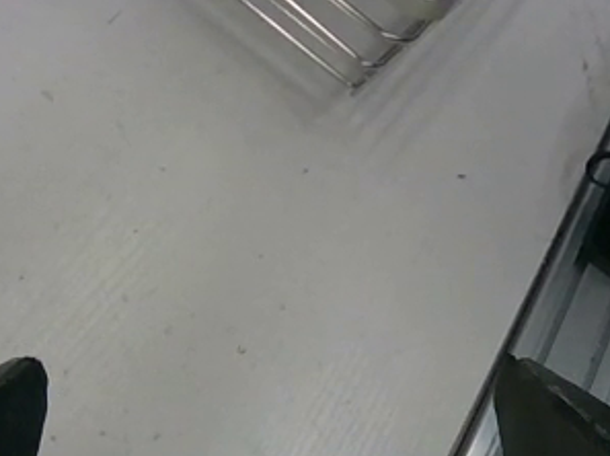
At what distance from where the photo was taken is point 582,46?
1.823ft

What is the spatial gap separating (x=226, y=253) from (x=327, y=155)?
0.285 ft

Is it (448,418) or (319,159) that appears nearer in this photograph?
(448,418)

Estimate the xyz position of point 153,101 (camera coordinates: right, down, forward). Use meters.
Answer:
(-0.080, -0.066, 0.425)

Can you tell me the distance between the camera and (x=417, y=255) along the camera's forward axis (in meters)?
0.438

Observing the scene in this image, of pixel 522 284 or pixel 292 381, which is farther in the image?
pixel 522 284

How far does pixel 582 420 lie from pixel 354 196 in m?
0.332

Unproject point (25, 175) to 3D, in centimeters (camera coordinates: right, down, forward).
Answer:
(-13.4, -2.5, 38.5)

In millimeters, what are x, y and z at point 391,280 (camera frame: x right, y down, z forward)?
(46, 28, 426)

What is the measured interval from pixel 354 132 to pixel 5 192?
0.191m

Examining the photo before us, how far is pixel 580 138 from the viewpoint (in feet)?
1.698

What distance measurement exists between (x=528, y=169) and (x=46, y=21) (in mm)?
289

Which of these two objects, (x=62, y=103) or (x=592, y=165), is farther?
(x=592, y=165)

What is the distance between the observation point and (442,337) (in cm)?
42.2

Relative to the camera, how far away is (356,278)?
419 mm

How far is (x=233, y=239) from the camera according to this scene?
0.406 m

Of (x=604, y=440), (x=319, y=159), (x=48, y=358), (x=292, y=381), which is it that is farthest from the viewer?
(x=319, y=159)

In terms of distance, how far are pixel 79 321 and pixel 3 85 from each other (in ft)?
0.422

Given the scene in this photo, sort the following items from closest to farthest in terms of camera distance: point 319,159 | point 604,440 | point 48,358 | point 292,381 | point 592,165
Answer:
point 604,440 < point 48,358 < point 292,381 < point 319,159 < point 592,165

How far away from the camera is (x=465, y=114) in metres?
0.494

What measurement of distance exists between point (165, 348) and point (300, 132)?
14.7 centimetres

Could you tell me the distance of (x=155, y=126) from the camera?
0.419 m

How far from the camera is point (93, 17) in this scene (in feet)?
1.429
